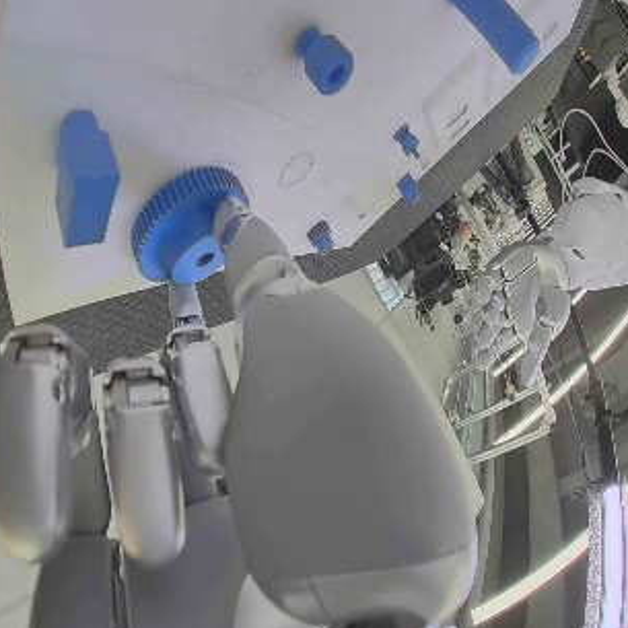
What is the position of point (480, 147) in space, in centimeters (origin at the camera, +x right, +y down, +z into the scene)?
(29.4, -22.7, 41.4)

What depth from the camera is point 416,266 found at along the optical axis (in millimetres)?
1868

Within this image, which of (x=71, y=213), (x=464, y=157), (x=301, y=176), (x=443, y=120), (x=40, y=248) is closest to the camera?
(x=71, y=213)

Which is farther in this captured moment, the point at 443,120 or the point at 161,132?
the point at 443,120

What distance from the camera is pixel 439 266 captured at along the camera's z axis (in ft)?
6.202

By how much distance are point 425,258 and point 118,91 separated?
1963 mm

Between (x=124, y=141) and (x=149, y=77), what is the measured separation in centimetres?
2.0

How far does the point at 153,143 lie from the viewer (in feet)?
0.254

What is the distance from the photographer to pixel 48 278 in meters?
0.083

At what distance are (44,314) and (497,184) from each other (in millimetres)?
967

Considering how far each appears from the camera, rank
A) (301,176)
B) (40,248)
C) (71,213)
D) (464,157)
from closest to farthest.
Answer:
(71,213) < (40,248) < (301,176) < (464,157)

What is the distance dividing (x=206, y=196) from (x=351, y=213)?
190 mm

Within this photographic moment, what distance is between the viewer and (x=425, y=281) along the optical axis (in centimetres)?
195.4

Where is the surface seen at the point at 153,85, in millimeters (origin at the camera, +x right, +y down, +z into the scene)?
(-44, -54, 62)

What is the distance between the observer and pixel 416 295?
6.553 ft

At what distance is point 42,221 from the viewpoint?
0.064 meters

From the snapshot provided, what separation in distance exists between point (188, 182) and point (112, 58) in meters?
0.052

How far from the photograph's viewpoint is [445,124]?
0.226 m

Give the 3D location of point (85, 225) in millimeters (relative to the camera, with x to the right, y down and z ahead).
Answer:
(-55, -19, 52)

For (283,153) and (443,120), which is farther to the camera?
(443,120)

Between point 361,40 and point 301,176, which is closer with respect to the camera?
point 361,40

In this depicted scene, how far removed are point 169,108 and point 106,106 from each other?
2.1 cm

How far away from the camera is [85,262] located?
9.5cm
